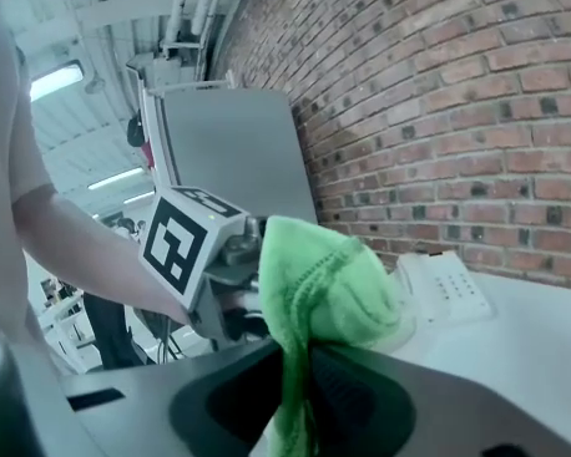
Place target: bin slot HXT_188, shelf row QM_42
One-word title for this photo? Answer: Workshop
Can you tell me which is farther away, the surface at (460, 340) or the cloth near (323, 282)? Answer: The surface at (460, 340).
Distance of the surface at (410, 299) from the lens, in inches? Answer: 12.9 inches.
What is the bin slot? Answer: The bin slot is HXT_188.
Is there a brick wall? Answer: Yes, on the right.
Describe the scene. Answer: A gripper holds a bright green cloth over a white surface beside a brick wall. On the left, a person's arm reaches toward another device carrying a black-and-white square marker. Behind them is a bright room with ceiling lights and exposed pipes.
Looking from the camera, how much further away is the surface at (172, 101) than the surface at (436, 191), in inches? Answer: 4.3 inches.
